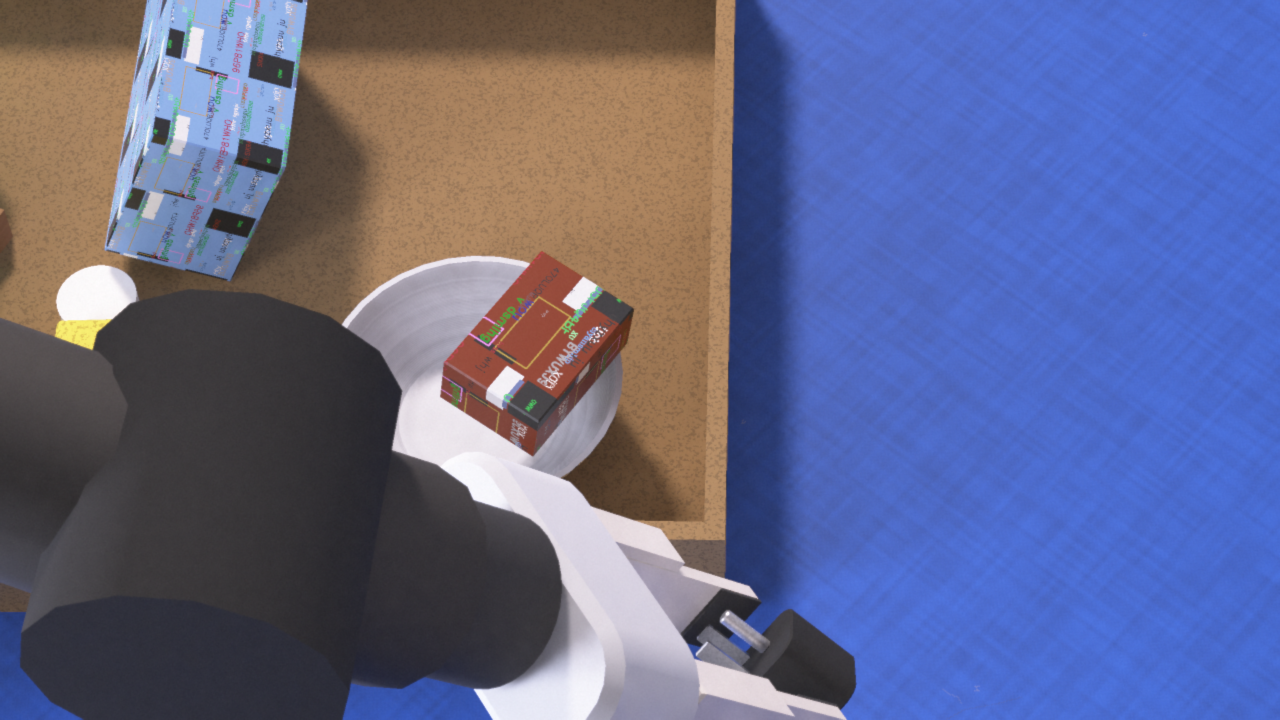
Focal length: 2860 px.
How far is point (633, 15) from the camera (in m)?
1.496
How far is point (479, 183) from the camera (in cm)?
143.6
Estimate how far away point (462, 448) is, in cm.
134.2
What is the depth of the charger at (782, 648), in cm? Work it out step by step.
Actual size ≈ 4.4 cm
Opposite edges: (726, 626), (855, 678)
Size in pixels = √((855 - 726)² + (678 - 626)²) = 139 px
Distance from the camera = focal length · actual size / size in pixels = 2860 · 4.4 / 139 = 90.5 cm
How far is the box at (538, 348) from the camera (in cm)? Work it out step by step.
Actual size ≈ 8.3 cm
Opposite edges: (478, 421), (593, 283)
Size in pixels = √((593 - 478)² + (421 - 283)²) = 180 px
Distance from the camera = focal length · actual size / size in pixels = 2860 · 8.3 / 180 = 131.9 cm
